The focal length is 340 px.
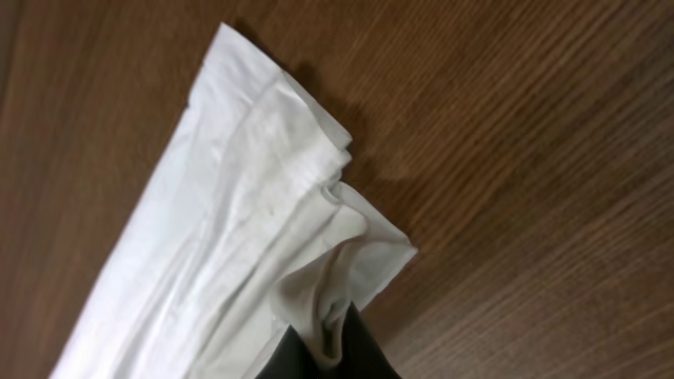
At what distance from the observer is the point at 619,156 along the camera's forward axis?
118mm

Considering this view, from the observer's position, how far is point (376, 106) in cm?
15.7

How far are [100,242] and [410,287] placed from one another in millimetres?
255

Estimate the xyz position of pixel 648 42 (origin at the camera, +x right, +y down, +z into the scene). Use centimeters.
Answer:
(10.4, -4.8, 11.2)

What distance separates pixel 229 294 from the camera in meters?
0.201

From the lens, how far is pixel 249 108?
18.4 centimetres

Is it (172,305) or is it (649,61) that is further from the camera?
(172,305)

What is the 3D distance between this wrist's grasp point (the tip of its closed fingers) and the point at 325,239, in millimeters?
73

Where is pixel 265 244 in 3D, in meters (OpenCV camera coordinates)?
(-0.036, 0.030, 0.182)

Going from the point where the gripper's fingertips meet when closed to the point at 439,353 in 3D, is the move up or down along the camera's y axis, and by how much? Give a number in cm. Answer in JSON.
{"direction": "down", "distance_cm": 4.0}

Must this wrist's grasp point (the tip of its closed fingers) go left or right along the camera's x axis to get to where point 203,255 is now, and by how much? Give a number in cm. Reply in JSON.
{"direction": "left", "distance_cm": 8.0}

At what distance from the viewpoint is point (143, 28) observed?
0.225 meters

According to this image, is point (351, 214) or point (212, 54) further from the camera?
point (212, 54)

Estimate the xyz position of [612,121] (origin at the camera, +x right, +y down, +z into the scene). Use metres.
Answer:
(0.098, -0.023, 0.118)

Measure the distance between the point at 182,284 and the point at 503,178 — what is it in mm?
206

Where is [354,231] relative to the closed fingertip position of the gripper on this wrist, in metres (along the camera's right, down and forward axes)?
(0.010, -0.015, 0.066)

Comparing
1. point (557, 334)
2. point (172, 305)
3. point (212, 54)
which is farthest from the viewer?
point (172, 305)

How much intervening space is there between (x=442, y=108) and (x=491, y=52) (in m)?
0.028

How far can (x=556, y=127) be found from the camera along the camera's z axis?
0.126 meters

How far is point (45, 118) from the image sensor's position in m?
0.296

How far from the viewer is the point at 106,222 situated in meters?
0.269

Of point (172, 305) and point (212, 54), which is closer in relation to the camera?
point (212, 54)

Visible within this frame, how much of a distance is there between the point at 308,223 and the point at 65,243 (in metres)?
0.266

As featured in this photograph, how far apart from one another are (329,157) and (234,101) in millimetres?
70

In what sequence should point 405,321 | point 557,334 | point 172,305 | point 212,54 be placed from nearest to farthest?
1. point 557,334
2. point 405,321
3. point 212,54
4. point 172,305

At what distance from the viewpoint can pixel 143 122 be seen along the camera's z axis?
0.771 feet

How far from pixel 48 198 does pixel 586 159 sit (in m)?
0.397
